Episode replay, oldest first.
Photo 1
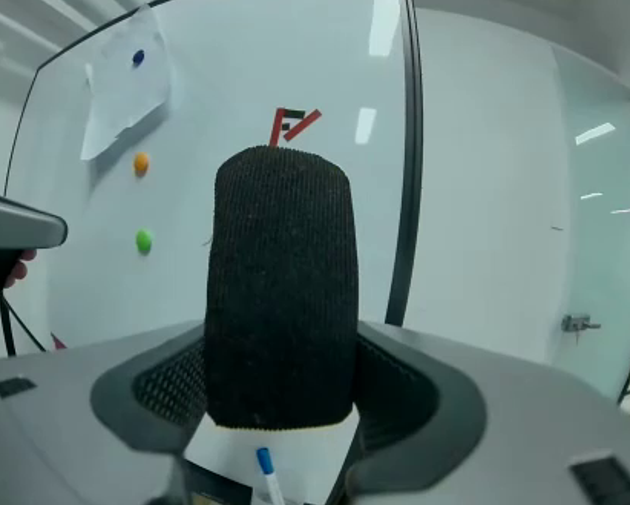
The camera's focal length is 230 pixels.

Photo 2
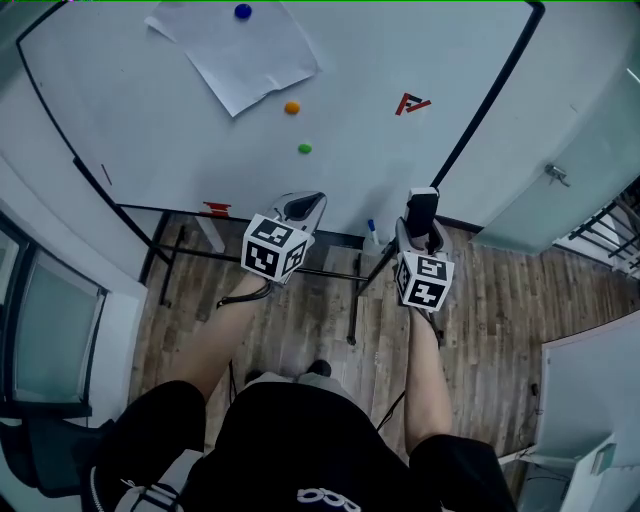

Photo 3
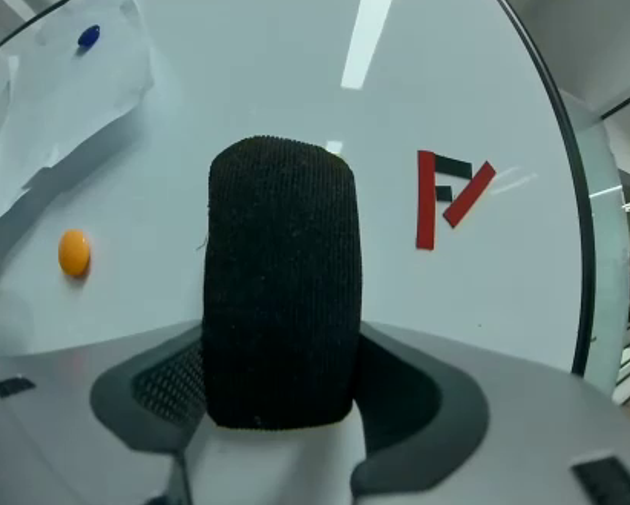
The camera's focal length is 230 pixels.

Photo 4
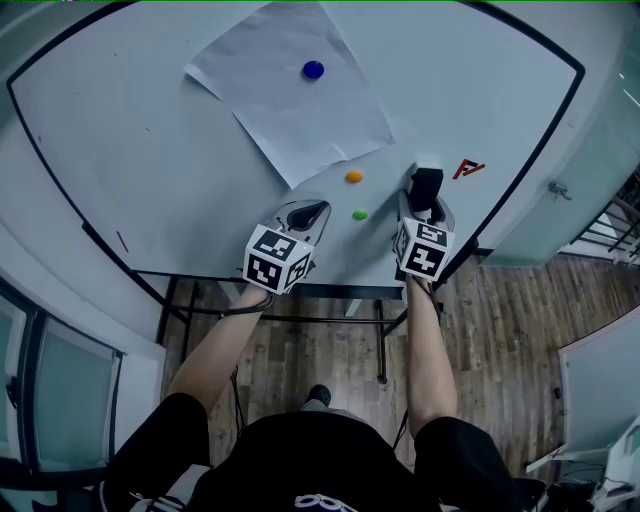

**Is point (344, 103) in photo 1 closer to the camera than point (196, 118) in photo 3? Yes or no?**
no

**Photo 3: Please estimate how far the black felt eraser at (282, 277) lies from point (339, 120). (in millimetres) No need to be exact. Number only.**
96

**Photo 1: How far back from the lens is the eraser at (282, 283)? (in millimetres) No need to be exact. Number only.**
89

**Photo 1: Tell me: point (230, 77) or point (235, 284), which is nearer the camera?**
point (235, 284)

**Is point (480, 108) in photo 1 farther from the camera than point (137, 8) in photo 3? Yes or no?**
yes

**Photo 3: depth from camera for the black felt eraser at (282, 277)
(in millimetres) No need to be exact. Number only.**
88

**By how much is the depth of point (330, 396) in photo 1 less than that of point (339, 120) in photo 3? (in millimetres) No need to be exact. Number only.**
28

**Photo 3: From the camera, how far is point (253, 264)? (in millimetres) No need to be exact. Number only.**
88

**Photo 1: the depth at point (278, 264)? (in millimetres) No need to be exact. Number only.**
90

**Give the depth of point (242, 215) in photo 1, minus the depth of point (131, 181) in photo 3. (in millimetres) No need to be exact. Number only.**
-20

